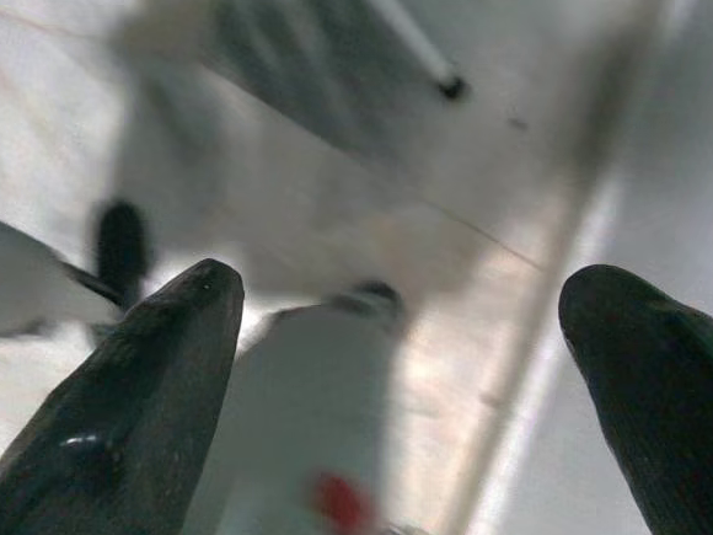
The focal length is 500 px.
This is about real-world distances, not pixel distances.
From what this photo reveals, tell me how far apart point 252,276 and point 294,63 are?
259 mm

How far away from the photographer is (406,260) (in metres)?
0.601

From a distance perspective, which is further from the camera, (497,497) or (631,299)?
(497,497)

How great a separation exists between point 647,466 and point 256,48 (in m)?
0.605

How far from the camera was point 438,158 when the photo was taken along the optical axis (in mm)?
581

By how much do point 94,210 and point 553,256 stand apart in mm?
560

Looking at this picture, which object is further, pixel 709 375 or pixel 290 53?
pixel 290 53

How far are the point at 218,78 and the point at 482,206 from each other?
13.68 inches

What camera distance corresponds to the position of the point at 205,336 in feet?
0.255

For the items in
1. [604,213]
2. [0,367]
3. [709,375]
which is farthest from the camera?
[0,367]

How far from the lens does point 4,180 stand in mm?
610

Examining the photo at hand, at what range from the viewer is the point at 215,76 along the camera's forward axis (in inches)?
23.04

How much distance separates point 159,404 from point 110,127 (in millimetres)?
628

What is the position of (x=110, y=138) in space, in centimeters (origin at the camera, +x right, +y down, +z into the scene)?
(-29.7, -15.6, 59.6)

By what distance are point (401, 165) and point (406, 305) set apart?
168 mm

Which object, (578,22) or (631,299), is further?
(578,22)

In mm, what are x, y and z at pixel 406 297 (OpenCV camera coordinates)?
(60, 36, 607)

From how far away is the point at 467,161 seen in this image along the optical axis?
0.580 metres

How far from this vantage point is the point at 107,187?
0.604 meters

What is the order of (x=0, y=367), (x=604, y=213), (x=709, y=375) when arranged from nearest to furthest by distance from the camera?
(x=709, y=375)
(x=604, y=213)
(x=0, y=367)

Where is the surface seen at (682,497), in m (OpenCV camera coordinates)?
(0.044, 0.031, 0.067)

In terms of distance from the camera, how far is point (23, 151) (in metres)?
0.608

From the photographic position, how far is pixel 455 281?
0.600 metres
